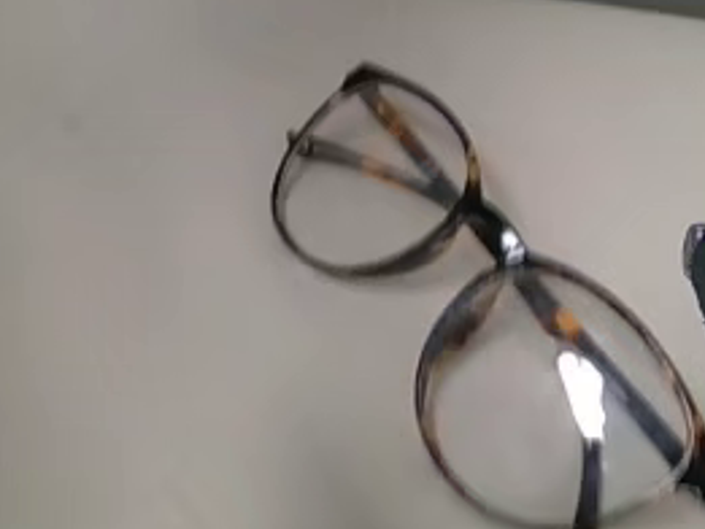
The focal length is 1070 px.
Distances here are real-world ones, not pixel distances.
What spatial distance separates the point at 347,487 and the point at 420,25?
151mm

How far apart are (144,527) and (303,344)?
0.177 feet

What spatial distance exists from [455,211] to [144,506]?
0.100m

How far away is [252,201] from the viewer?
0.846 ft

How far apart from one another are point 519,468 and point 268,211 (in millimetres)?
84

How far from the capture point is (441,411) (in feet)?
0.735

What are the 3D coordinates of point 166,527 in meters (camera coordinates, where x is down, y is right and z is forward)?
(0.049, -0.035, 0.199)

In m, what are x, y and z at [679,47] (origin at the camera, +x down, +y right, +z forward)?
(-0.062, 0.092, 0.313)

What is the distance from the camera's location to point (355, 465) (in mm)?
213

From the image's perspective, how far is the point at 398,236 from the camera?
0.835ft

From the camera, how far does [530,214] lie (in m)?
0.264

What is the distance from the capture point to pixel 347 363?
229 millimetres

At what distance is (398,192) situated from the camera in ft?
0.865

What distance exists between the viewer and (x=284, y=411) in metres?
0.220

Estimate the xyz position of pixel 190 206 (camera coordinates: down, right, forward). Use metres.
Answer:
(-0.014, -0.039, 0.254)

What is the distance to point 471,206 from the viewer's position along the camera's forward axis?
0.254 meters
